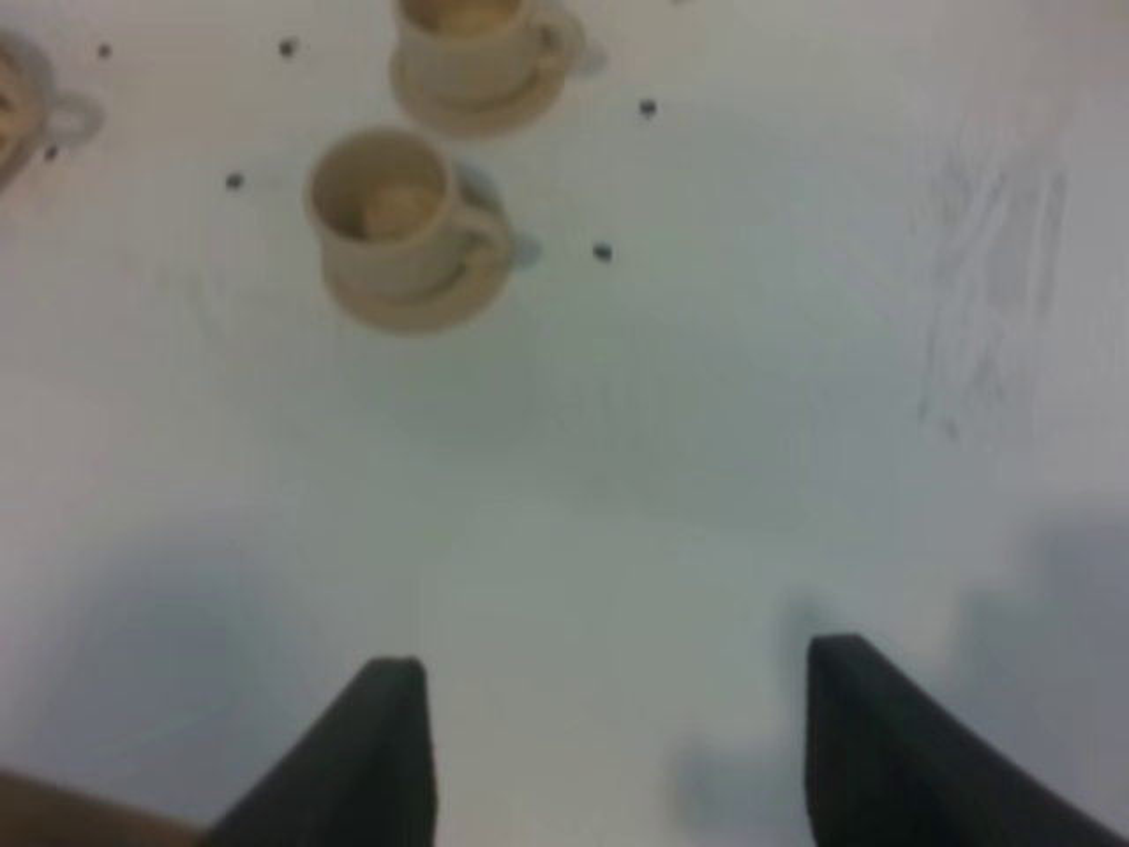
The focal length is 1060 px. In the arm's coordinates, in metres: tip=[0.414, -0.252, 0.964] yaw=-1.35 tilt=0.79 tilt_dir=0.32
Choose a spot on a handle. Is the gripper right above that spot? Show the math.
Handle: pixel (484, 224)
Where the gripper would land: (654, 811)
Gap right in the image ≈ -0.052 m
Gap up in the image ≈ 0.196 m
Image right, in the arm's axes = (cos(yaw), sin(yaw)) = (cos(-1.35), sin(-1.35)) = (0.219, -0.976)
Image up, in the arm's axes = (-sin(yaw), cos(yaw)) = (0.976, 0.219)
Move = gap right · image right + gap up · image up = -0.052 · (0.219, -0.976) + 0.196 · (0.976, 0.219) = (0.180, 0.094) m
Goal = tip + move = (0.414, -0.252) + (0.180, 0.094) = (0.594, -0.158) m
Distance to move = √(0.180² + 0.094²) = 0.203 m
Lined up (within 0.02 m)? 0.203 ≥ 0.02, so no
